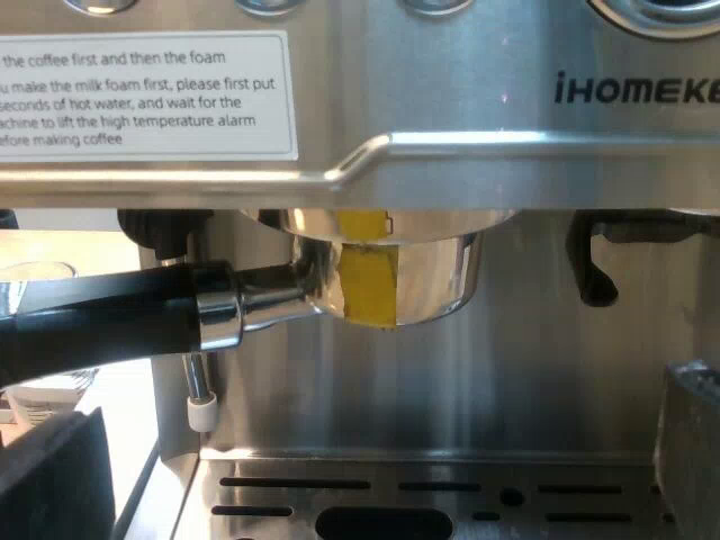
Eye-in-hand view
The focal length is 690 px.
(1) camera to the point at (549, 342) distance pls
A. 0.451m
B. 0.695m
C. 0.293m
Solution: C.
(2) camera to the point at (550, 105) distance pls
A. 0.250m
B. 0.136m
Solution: B.
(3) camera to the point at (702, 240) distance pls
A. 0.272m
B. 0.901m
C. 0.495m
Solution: A.
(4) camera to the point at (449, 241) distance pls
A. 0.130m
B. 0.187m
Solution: B.
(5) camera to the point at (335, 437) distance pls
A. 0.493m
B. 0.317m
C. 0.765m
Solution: B.
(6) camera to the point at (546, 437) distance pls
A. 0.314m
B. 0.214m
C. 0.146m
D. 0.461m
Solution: A.
